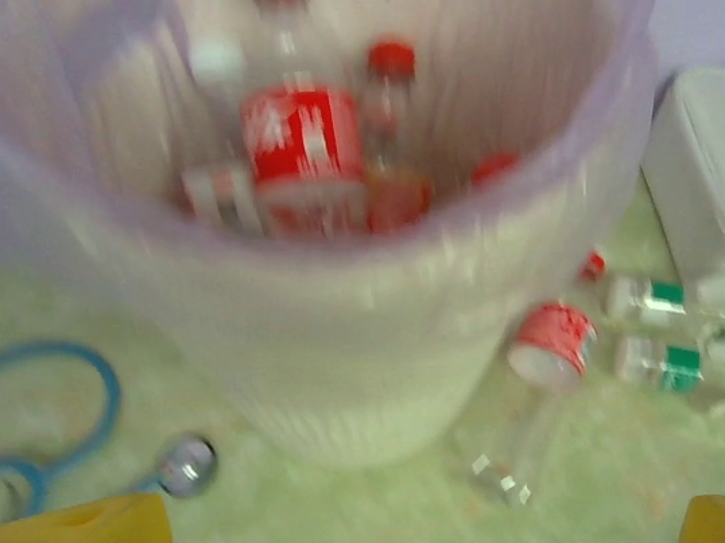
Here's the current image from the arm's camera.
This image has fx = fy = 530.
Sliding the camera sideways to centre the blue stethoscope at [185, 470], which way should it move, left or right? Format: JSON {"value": "left"}
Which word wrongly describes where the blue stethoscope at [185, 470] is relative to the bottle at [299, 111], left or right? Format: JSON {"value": "right"}
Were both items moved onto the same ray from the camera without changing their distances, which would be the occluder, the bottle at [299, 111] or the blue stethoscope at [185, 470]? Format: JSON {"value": "the bottle"}
